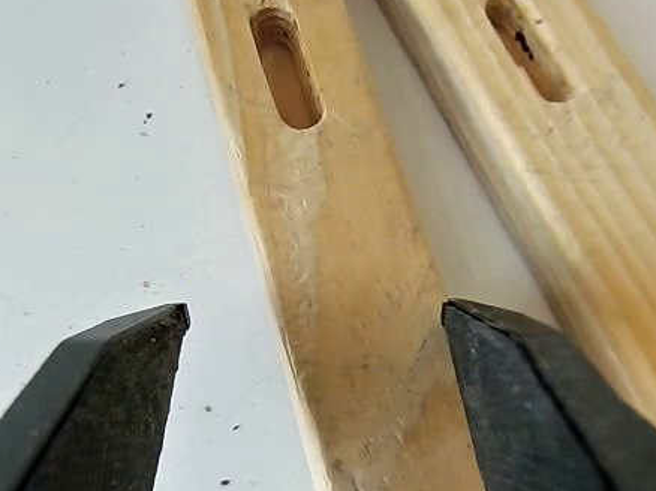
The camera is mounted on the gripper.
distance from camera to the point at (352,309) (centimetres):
10.3
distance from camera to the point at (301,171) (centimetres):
11.4
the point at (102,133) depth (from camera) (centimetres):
13.8
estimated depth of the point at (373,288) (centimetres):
10.4
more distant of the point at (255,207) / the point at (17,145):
point at (17,145)
